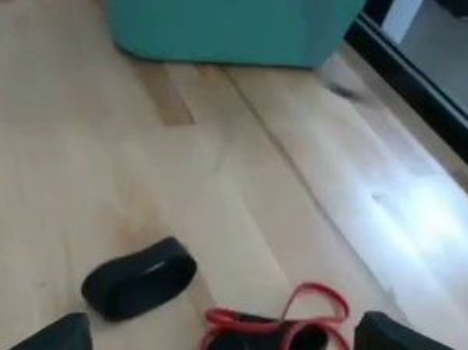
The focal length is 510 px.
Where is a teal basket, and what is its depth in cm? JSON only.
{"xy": [202, 19], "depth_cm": 34.8}
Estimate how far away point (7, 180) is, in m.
0.28
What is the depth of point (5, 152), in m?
0.29
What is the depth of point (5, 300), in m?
0.23
